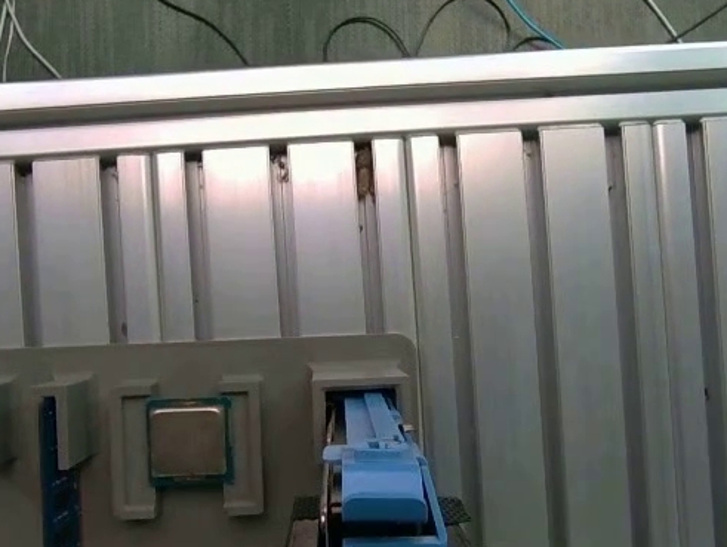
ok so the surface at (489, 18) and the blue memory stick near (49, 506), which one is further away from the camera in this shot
the surface at (489, 18)
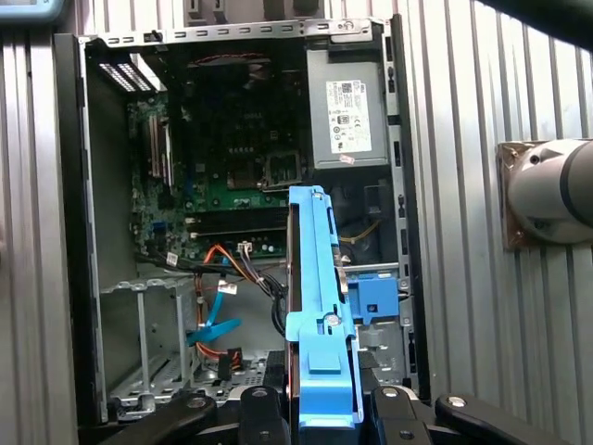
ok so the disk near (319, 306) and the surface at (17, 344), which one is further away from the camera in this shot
the surface at (17, 344)
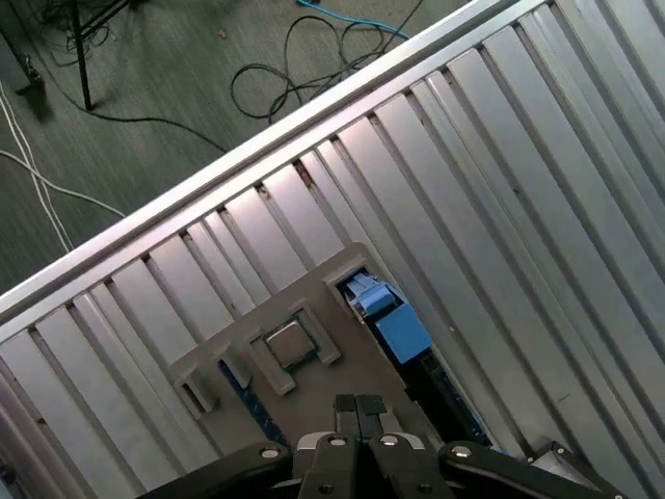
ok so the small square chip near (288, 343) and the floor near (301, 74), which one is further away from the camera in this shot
the floor
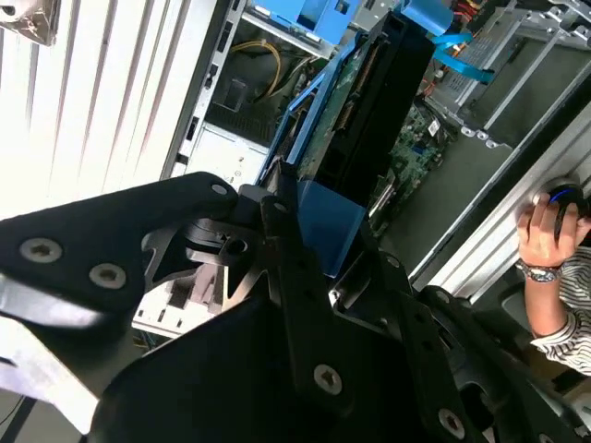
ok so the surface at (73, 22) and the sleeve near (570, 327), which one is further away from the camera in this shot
the sleeve near (570, 327)
